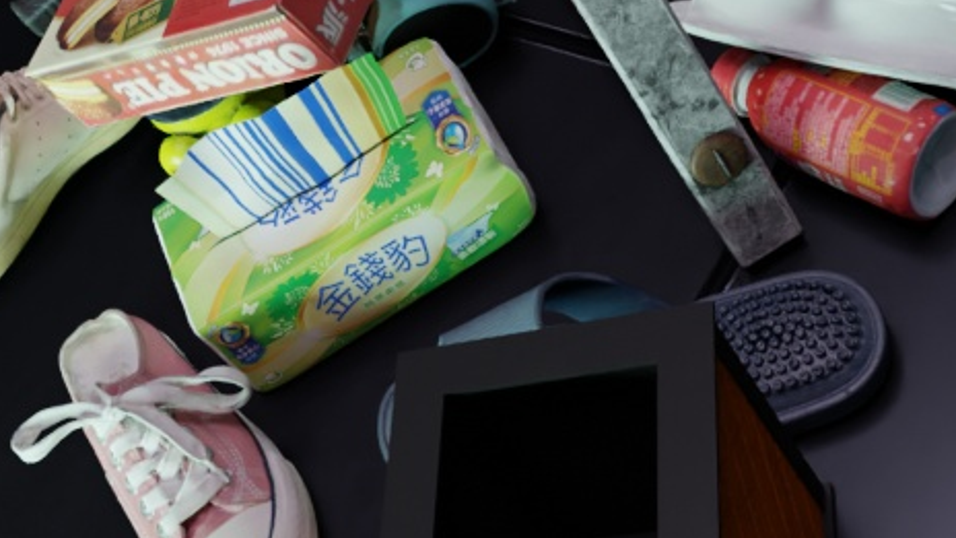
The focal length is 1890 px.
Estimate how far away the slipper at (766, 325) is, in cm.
91.1
